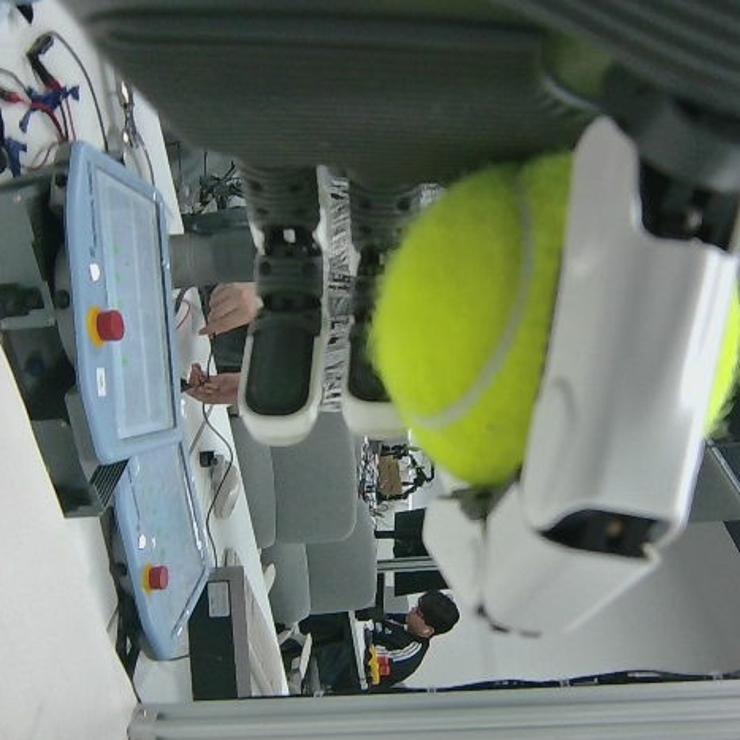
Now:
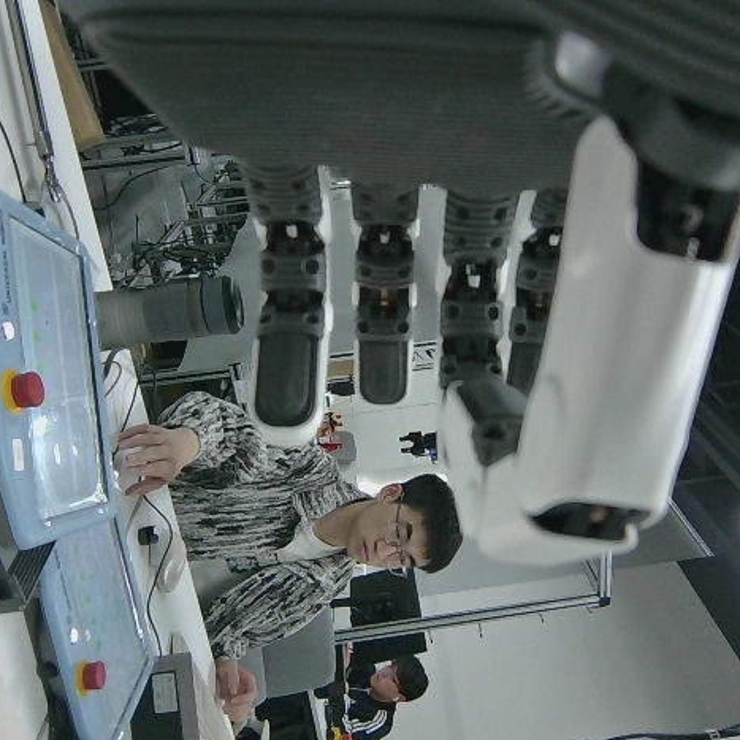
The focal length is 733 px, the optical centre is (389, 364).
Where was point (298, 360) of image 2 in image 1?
moved
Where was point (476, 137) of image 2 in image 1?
on the gripper
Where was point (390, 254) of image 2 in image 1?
moved
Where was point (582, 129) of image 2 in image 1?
on the gripper
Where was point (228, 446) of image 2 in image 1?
hidden
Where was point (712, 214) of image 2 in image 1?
on the gripper
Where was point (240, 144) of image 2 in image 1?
on the gripper
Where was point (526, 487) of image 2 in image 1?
on the gripper
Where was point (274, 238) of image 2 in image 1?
on the gripper
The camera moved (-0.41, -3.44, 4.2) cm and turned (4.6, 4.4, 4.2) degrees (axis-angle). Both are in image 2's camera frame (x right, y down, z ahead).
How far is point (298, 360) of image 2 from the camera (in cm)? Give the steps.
Match in image 1: it moved, so can't triangulate
Depth: about 18.7 cm
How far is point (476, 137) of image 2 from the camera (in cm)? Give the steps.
Match in image 1: it moves with the camera, so can't triangulate
Depth: about 8.8 cm
